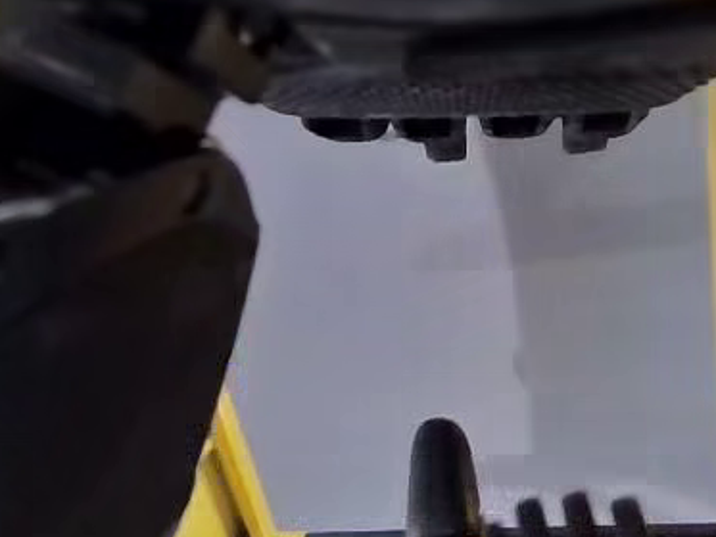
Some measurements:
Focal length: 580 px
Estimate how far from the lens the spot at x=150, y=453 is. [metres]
0.067 m.
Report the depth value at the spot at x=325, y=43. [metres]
0.061 m.
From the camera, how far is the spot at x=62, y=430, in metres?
0.055 m.
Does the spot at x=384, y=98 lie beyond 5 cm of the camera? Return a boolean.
True
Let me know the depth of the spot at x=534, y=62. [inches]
2.4 in.
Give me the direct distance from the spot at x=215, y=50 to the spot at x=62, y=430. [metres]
0.038 m.
